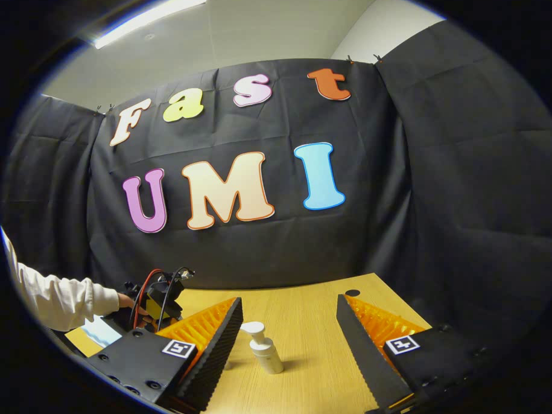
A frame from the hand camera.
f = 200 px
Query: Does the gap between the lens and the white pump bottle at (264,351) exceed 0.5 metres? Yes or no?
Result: no
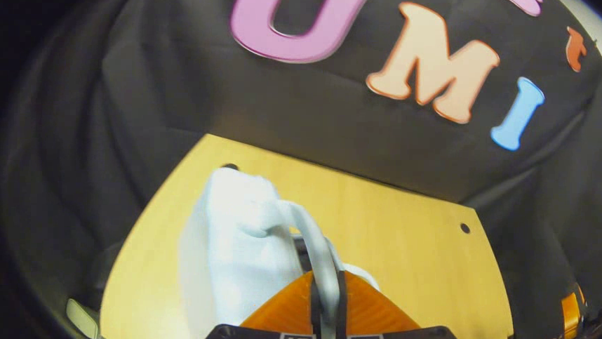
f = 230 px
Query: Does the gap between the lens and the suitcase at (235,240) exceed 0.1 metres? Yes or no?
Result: yes
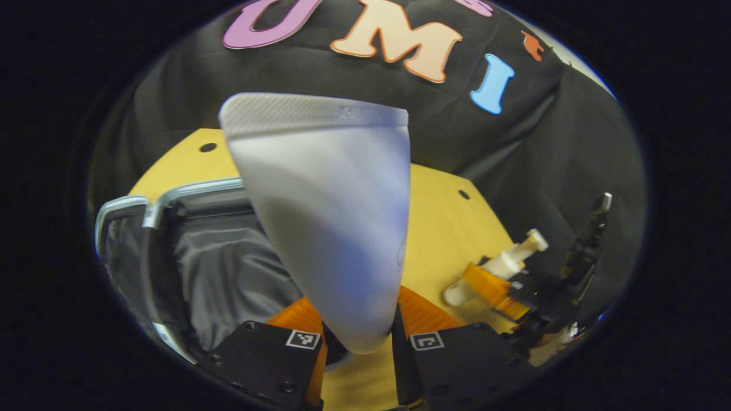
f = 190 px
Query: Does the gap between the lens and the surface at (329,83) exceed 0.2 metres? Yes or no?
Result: yes
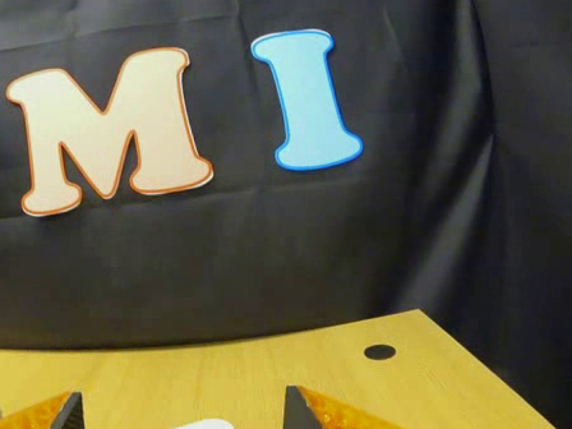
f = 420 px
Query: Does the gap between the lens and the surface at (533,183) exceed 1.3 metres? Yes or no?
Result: no
